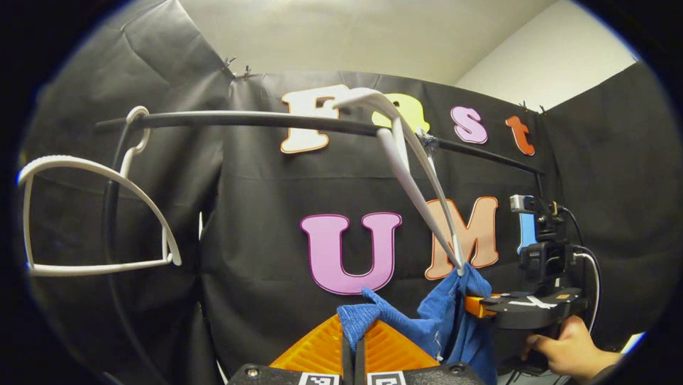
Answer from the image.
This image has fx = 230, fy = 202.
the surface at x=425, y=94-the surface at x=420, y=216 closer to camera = The surface at x=420, y=216.
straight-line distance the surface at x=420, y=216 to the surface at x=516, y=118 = 93.5 cm.
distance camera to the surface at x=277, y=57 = 163.2 cm.
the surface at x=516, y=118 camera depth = 92.4 cm.
